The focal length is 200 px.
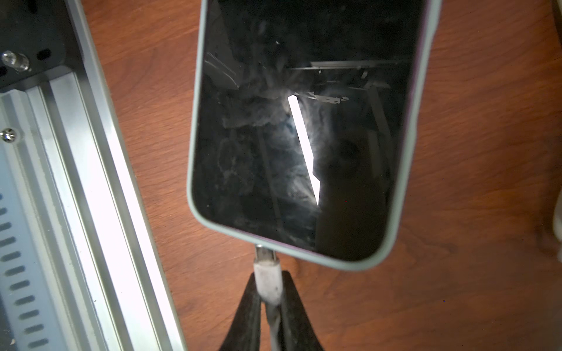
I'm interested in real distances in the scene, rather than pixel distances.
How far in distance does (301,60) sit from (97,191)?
16.8 cm

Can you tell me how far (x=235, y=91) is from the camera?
0.251ft

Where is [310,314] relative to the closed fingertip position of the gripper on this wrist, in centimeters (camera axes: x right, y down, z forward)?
(2.7, 4.5, 4.8)

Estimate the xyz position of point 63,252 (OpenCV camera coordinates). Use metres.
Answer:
(-0.160, 0.057, 0.149)

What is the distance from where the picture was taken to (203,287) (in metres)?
0.146

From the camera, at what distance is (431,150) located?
13.8cm

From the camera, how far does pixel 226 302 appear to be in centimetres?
14.6

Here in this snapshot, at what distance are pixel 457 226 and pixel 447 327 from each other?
68mm

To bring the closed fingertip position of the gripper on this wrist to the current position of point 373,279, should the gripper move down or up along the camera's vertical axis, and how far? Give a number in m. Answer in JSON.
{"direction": "down", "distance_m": 0.020}

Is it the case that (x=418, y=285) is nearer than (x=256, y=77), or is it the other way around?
(x=256, y=77)

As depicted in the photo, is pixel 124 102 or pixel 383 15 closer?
pixel 383 15

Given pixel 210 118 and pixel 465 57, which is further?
pixel 465 57

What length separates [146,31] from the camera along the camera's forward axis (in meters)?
0.144

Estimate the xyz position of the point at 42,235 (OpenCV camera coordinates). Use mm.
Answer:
(-175, 44, 149)

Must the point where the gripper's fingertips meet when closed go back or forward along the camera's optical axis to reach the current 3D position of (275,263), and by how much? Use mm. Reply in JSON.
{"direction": "back", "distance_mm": 17}

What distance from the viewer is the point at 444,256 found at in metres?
0.139

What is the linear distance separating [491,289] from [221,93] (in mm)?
213

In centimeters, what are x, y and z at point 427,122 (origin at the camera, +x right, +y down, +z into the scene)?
(10.8, -3.3, 13.8)

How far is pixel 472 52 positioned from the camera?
0.136 meters

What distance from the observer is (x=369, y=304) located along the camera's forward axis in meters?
0.142

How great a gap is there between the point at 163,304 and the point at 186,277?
0.087 feet

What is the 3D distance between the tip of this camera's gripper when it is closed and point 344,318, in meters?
0.084

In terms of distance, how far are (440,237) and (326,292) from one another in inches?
3.49

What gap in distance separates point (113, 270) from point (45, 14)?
17.3cm

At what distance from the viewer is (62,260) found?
0.150m
